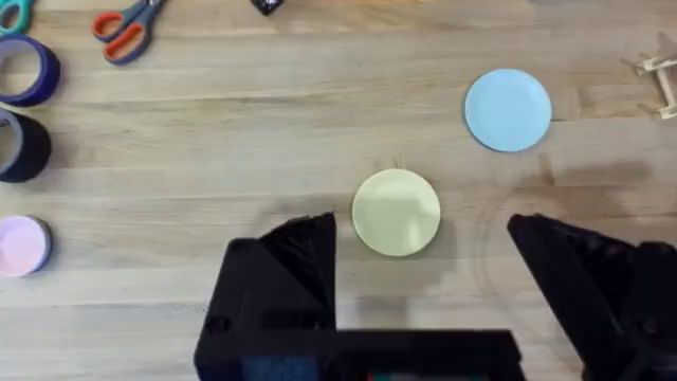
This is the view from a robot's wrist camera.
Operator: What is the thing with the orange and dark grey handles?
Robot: It's a pair of scissors, with the blades cut off by the top of the photo.
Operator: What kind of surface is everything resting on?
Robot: Everything is on a light surface with a wood-plank look.
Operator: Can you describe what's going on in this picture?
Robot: A black gripper reaches in from the bottom of the view, with a pale yellow disc like a small plate between its fingers and a light blue one farther off to the right. Along the left are a pair of scissors, part of a teal-handled tool, rolls of tape and a round pink item. A small pale wooden-looking piece sits at the right edge, and a bit of something black shows at the top.
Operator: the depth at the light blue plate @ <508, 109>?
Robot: 52.1 cm
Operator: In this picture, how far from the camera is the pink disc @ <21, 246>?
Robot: 50.6 cm
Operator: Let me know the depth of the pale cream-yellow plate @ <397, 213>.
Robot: 51.4 cm
